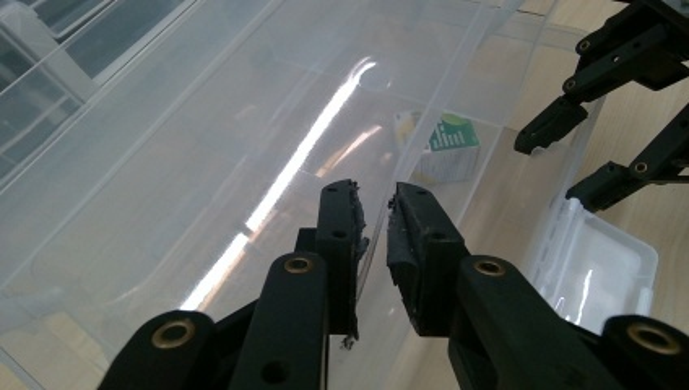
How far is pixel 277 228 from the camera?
0.299 meters

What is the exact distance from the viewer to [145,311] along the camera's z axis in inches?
10.79

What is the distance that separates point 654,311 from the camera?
9.41 inches

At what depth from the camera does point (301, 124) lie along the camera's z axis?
350mm

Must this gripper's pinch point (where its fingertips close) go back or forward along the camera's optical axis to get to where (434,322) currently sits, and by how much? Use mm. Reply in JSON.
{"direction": "back", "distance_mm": 33}

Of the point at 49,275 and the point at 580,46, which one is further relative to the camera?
the point at 49,275

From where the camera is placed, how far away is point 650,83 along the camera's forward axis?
0.202 metres

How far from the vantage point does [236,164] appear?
1.105 ft

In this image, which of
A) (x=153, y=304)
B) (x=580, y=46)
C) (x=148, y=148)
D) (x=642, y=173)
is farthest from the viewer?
(x=148, y=148)

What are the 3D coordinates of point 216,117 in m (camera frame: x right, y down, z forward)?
(-0.134, -0.081, 0.370)

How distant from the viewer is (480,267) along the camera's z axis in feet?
0.243

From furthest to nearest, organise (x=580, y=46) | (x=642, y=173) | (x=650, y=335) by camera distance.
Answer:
(x=580, y=46) > (x=642, y=173) > (x=650, y=335)

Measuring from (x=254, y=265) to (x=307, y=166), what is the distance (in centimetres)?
10.1

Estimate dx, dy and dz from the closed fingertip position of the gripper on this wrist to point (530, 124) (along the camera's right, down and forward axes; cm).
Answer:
(10.9, -5.3, 11.1)

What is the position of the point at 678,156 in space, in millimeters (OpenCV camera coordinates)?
(153, -18, 161)

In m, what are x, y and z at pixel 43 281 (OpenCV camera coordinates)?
(-0.256, 0.074, 0.297)

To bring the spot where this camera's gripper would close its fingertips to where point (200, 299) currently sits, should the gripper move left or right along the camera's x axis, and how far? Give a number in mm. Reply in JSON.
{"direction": "left", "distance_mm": 122}

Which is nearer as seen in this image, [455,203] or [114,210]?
[455,203]

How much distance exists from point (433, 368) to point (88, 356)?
0.835 ft

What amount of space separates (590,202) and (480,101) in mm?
187

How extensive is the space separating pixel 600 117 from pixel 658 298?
16.9 cm

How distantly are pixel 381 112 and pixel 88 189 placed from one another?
11.54 inches

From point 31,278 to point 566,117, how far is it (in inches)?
16.83

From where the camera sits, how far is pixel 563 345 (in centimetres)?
5.4

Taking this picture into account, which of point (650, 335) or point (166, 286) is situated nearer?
point (650, 335)

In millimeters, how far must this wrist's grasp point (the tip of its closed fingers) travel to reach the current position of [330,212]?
26

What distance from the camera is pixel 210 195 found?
323 mm
